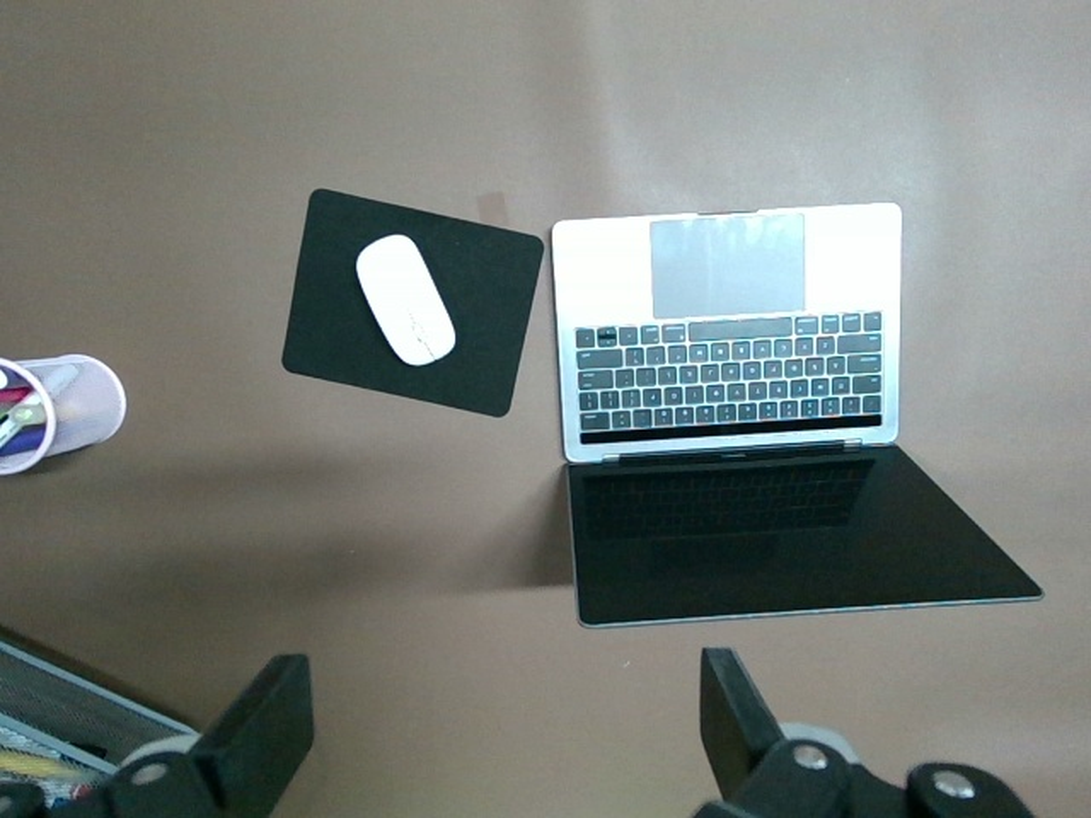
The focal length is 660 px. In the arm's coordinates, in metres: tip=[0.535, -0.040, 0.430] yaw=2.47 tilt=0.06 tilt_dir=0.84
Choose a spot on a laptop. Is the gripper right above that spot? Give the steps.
Laptop: pixel (744, 484)
Spot straight below the gripper: (541, 411)
Error right in the image ≈ 0.170 m
Error up in the image ≈ -0.059 m
Image right, in the arm's axes = (cos(yaw), sin(yaw)) = (cos(2.47), sin(2.47)) = (-0.783, 0.622)
Image up, in the arm's axes = (-sin(yaw), cos(yaw)) = (-0.622, -0.783)
Move = error right × image right + error up × image up = 0.170 × (-0.783, 0.622) + (-0.059) × (-0.622, -0.783) = (-0.096, 0.152) m
Goal = tip + move = (0.535, -0.040) + (-0.096, 0.152) = (0.439, 0.112) m
Distance to move = √((-0.096)² + 0.152²) = 0.180 m
Lined up (within 0.02 m)? 0.180 ≥ 0.02, so no
